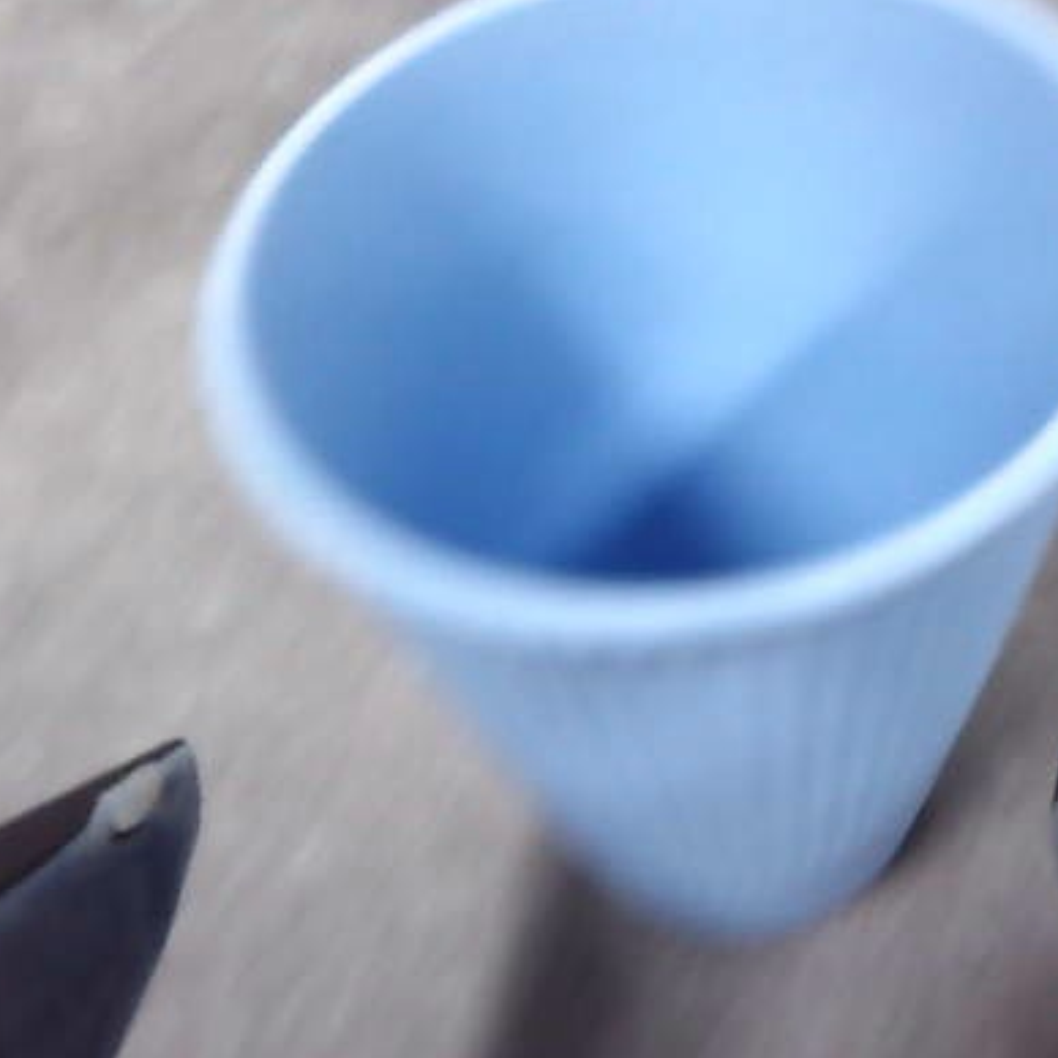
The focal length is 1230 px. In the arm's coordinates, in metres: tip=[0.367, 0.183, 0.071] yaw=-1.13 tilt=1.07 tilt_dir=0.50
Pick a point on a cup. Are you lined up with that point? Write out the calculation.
Cup: pixel (693, 429)
Where the gripper would land if lowered straight down: (653, 887)
Error right in the image ≈ 0.008 m
Error up in the image ≈ 0.050 m
Image right, in the arm's axes = (cos(yaw), sin(yaw)) = (cos(-1.13), sin(-1.13)) = (0.427, -0.904)
Image up, in the arm's axes = (-sin(yaw), cos(yaw)) = (0.904, 0.427)
Move = error right × image right + error up × image up = 0.008 × (0.427, -0.904) + 0.050 × (0.904, 0.427) = (0.049, 0.014) m
Target = tip + move = (0.367, 0.183) + (0.049, 0.014) = (0.416, 0.197) m
Distance to move = √(0.049² + 0.014²) = 0.051 m
Lined up (within 0.02 m)? 0.051 ≥ 0.02, so no
